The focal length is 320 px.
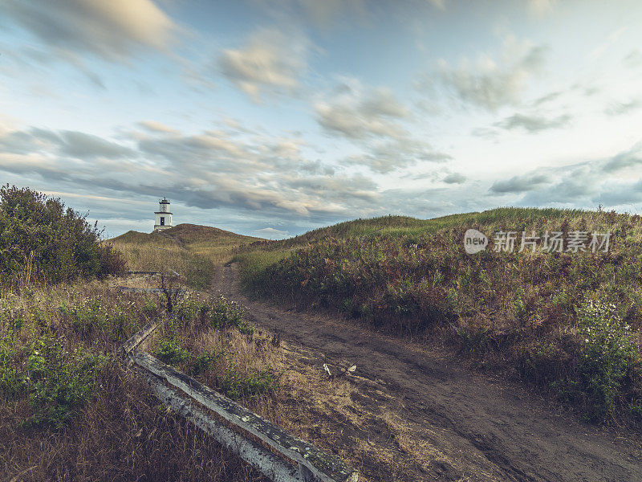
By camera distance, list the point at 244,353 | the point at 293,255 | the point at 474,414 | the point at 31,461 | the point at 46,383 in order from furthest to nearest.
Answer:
1. the point at 293,255
2. the point at 244,353
3. the point at 474,414
4. the point at 46,383
5. the point at 31,461

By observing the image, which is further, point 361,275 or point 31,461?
point 361,275

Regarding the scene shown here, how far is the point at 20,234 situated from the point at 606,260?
1762cm

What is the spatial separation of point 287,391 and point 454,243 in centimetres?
913

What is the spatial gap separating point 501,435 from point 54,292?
1052 cm

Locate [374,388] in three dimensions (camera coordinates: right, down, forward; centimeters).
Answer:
(91, 252, 546)

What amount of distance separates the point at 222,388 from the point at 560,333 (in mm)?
5911

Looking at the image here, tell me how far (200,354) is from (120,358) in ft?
3.91

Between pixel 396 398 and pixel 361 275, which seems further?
pixel 361 275

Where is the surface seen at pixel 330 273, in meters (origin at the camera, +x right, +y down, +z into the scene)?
(0.32, 1.13, 11.07)

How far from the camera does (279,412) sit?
433cm

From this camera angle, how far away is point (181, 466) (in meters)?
3.19

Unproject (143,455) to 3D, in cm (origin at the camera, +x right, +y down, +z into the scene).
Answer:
(-185, 223, 332)

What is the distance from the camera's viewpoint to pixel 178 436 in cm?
349

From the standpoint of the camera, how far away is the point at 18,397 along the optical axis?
4.28 meters

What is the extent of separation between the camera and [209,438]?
337 cm

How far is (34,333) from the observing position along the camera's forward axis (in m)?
6.07

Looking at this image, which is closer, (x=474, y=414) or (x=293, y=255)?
(x=474, y=414)

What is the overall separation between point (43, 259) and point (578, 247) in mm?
17196

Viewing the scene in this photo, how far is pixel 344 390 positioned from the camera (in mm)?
5277

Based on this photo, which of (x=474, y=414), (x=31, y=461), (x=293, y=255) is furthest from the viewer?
(x=293, y=255)

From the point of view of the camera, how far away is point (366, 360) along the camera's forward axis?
266 inches

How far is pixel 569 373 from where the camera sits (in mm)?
5355
